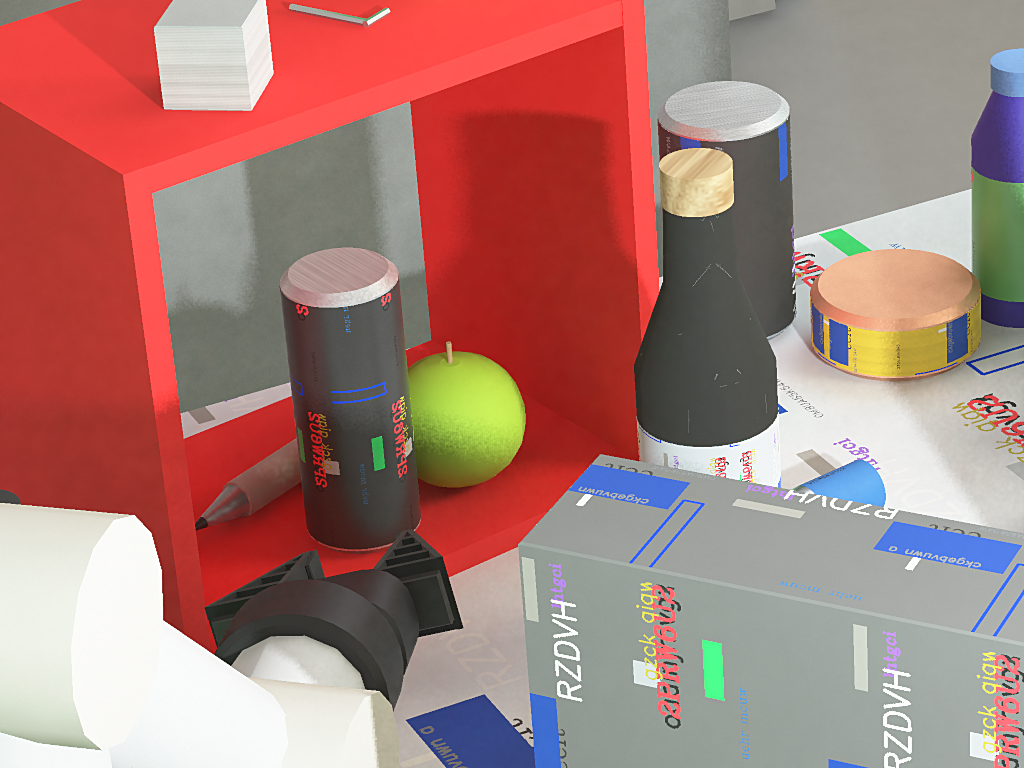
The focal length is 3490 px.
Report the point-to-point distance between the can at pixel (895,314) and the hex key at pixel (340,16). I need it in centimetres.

35

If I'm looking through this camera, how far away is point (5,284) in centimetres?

154

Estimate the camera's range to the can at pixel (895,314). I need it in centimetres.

171

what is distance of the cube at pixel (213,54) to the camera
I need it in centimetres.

144

